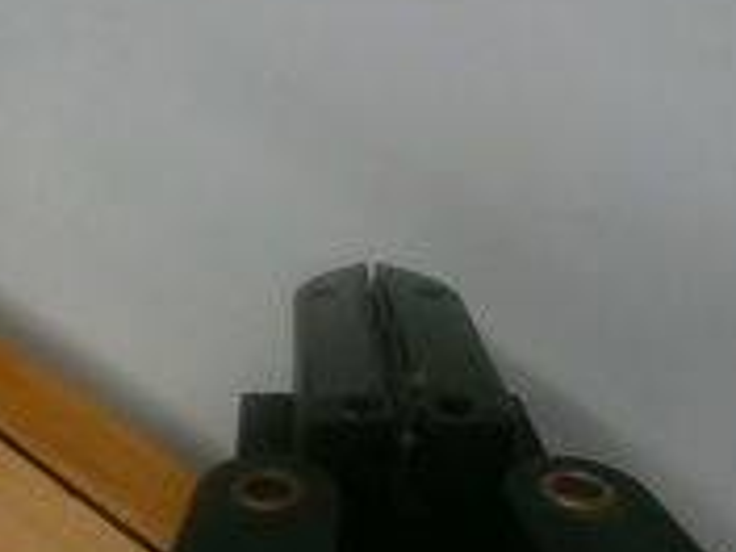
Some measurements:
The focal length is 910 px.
As far as I can tell, point (315,181) is 144 millimeters from the camera.
Relative to the camera, point (307,152) sits at a depth of 147 millimeters.
Point (336,169) is at a depth of 145 millimeters.
As far as I can tell, point (127,336) is 132 millimeters from the camera.
The distance from the camera to point (654,353) is 127 millimeters.
Point (240,173) sits 146 millimeters from the camera.
